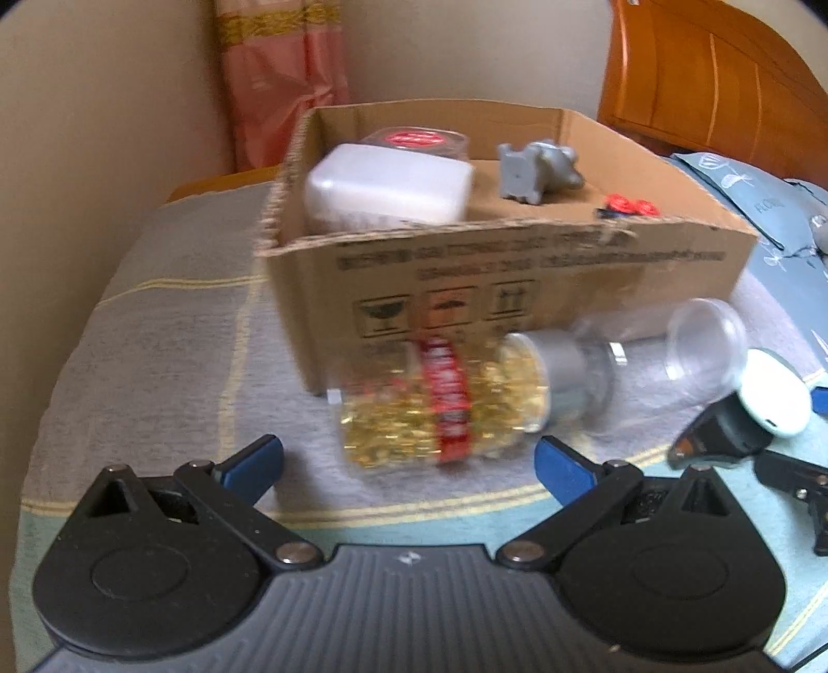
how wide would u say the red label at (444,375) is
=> 12mm
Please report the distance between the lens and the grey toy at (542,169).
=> 241mm
